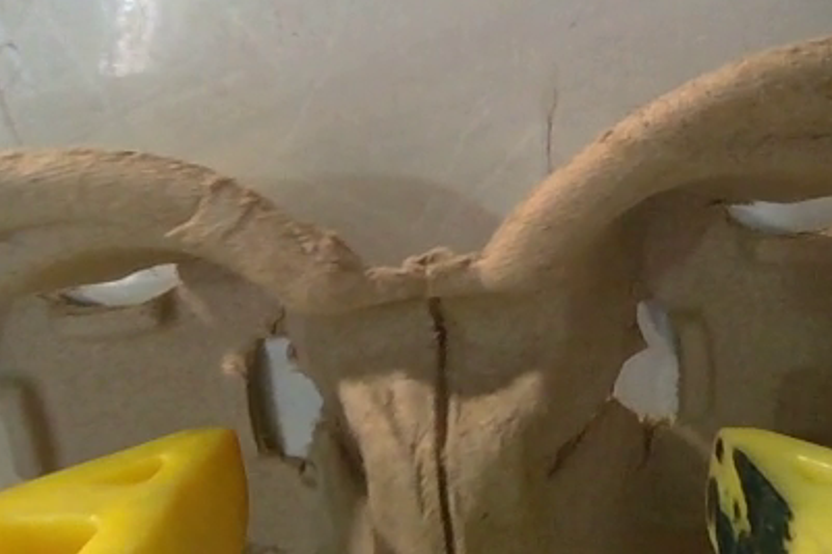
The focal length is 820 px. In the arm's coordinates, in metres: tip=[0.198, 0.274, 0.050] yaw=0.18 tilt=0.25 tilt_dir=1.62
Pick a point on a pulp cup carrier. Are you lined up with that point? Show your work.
Pulp cup carrier: pixel (494, 289)
Going straight down, the gripper lands at: (476, 474)
Gap right in the image ≈ 0.002 m
Gap up in the image ≈ 0.023 m
Image right, in the arm's axes = (cos(yaw), sin(yaw)) = (cos(0.18), sin(0.18)) = (0.984, 0.179)
Image up, in the arm's axes = (-sin(yaw), cos(yaw)) = (-0.179, 0.984)
Move = gap right × image right + gap up × image up = 0.002 × (0.984, 0.179) + 0.023 × (-0.179, 0.984) = (-0.002, 0.023) m
Target = tip + move = (0.198, 0.274) + (-0.002, 0.023) = (0.196, 0.297) m
Length of the move = √((-0.002)² + 0.023²) = 0.023 m
Lined up (within 0.02 m)? 0.023 ≥ 0.02, so no
